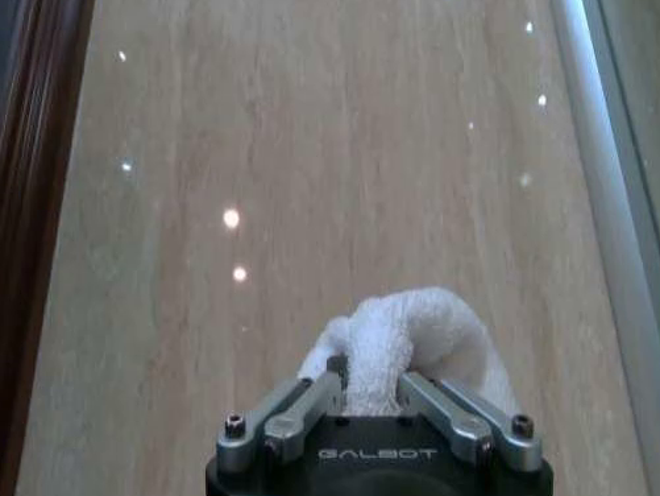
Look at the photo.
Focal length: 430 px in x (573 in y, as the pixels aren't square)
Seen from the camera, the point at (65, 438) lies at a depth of thirty-two centimetres.
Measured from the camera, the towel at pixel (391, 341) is eighteen centimetres away.
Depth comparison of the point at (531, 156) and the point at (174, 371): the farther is the point at (531, 156).
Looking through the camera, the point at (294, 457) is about thirteen centimetres away.
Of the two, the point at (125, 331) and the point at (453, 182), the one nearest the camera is the point at (125, 331).
